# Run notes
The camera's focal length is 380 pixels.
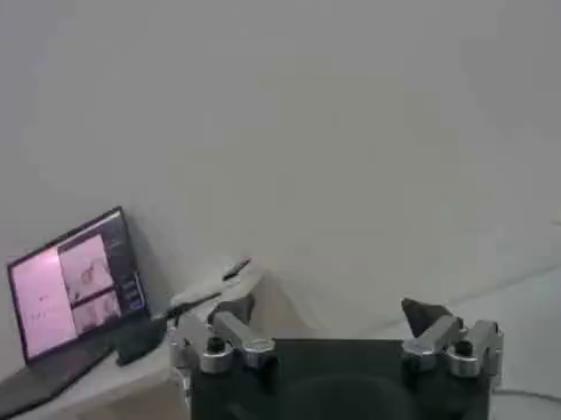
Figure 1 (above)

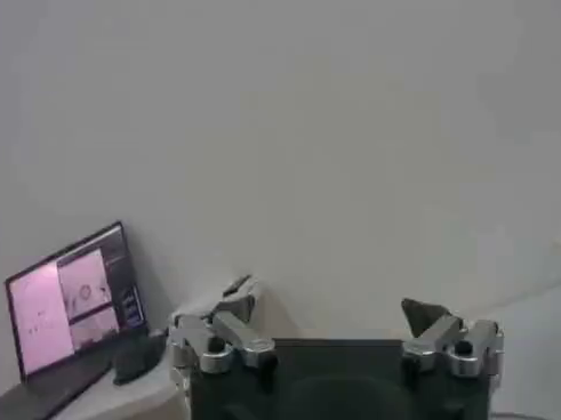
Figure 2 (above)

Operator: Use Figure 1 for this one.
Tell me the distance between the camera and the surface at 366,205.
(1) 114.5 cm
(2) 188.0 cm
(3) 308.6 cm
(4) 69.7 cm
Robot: (4) 69.7 cm
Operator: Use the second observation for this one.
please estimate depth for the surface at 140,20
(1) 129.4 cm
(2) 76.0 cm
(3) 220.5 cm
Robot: (2) 76.0 cm
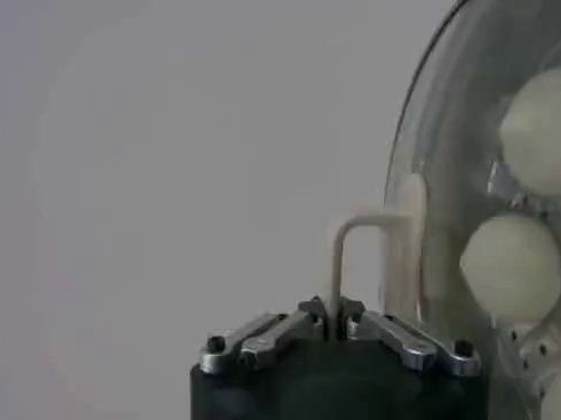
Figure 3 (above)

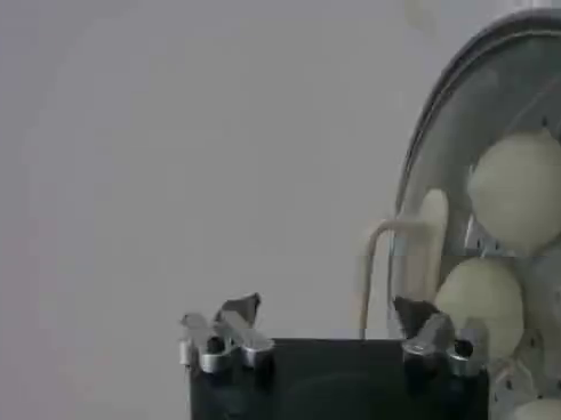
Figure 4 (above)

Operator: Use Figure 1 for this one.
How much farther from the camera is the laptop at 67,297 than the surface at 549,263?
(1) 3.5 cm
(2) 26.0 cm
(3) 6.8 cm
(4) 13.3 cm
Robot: (2) 26.0 cm
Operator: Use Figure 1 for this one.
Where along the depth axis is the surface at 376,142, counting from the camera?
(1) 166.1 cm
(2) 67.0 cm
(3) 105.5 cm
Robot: (2) 67.0 cm
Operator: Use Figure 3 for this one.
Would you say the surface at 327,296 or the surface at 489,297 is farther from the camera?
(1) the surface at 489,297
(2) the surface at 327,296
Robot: (1) the surface at 489,297
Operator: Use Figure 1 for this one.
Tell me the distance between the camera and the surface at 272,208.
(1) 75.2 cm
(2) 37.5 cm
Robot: (1) 75.2 cm
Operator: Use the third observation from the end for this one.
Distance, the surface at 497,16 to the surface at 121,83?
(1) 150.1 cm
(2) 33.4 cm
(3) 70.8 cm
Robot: (3) 70.8 cm
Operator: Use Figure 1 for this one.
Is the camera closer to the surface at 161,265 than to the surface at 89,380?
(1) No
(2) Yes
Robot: (1) No
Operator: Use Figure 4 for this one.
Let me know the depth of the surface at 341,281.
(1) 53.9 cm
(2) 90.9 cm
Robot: (1) 53.9 cm
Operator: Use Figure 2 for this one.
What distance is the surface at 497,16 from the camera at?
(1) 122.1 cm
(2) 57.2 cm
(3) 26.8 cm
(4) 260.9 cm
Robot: (2) 57.2 cm
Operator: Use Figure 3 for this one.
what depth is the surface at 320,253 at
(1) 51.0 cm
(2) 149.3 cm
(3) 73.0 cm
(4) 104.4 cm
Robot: (1) 51.0 cm
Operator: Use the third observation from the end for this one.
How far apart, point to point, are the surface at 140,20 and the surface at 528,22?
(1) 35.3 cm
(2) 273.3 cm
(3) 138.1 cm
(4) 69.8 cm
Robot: (4) 69.8 cm
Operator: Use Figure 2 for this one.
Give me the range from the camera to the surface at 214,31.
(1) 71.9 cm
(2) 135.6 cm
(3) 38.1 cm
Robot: (1) 71.9 cm
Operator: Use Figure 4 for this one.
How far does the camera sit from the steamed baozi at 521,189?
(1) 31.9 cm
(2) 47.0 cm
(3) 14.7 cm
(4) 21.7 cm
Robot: (4) 21.7 cm
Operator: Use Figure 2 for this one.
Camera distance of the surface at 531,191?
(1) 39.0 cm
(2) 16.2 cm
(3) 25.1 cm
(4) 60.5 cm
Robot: (4) 60.5 cm
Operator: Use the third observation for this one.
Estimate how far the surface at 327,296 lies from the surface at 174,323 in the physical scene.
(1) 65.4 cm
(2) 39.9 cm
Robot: (2) 39.9 cm
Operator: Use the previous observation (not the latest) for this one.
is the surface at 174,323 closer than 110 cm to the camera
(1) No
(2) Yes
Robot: (2) Yes
